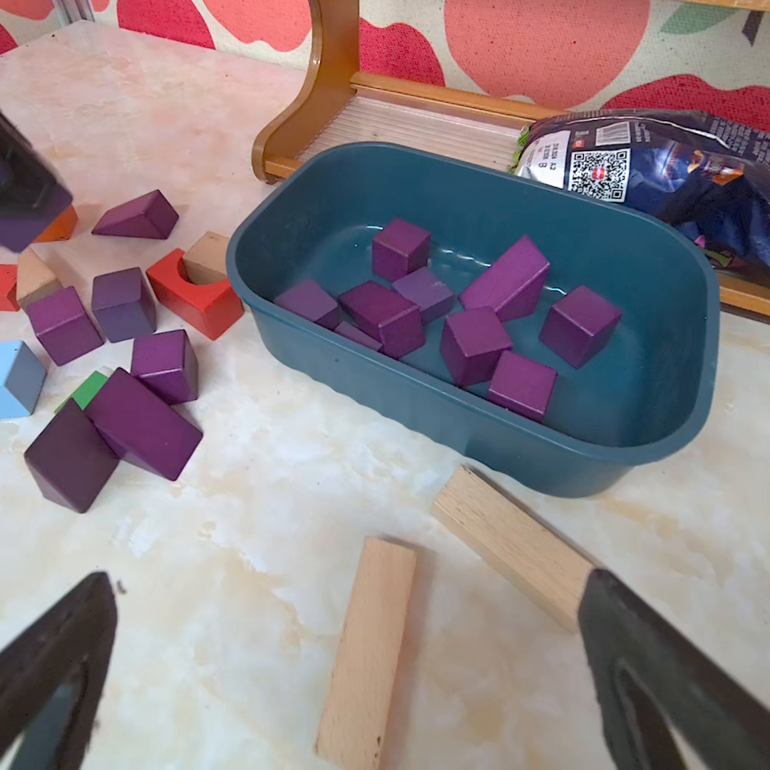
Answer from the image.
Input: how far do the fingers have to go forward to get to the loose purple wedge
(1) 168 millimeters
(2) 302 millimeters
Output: 2
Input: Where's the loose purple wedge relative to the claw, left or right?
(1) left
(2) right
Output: 1
